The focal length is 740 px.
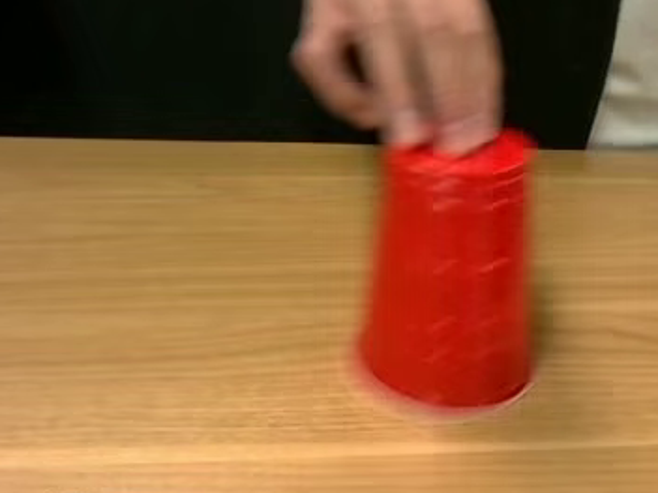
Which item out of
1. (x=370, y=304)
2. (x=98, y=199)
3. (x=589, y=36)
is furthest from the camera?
(x=589, y=36)

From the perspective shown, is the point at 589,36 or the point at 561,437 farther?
the point at 589,36

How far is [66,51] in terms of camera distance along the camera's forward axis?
639mm

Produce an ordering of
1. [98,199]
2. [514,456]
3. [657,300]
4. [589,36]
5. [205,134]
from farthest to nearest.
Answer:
1. [205,134]
2. [589,36]
3. [98,199]
4. [657,300]
5. [514,456]

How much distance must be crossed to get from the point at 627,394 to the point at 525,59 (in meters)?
0.355

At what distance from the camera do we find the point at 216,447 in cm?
31.6

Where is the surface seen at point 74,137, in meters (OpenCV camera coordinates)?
(-0.215, -0.092, 0.671)

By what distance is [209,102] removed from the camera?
0.648 metres

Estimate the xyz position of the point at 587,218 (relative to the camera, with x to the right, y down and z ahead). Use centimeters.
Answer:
(18.3, -2.0, 50.2)

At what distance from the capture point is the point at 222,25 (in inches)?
24.32

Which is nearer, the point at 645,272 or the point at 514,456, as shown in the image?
the point at 514,456

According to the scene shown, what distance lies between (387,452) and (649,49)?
456 mm

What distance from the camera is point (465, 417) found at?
1.075 ft

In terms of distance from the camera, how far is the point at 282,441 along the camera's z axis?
31.9cm

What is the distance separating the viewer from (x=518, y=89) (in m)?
0.620

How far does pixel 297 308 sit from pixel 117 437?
121 mm

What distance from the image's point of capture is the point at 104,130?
0.666 metres

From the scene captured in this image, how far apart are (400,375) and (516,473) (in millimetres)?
70

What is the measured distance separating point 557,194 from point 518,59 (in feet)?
0.455

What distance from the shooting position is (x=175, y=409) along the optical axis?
33.8 cm

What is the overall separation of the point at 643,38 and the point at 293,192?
323 millimetres

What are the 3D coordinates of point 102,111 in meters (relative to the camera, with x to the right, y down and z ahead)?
(-0.188, -0.113, 0.659)

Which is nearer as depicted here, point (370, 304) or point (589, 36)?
point (370, 304)
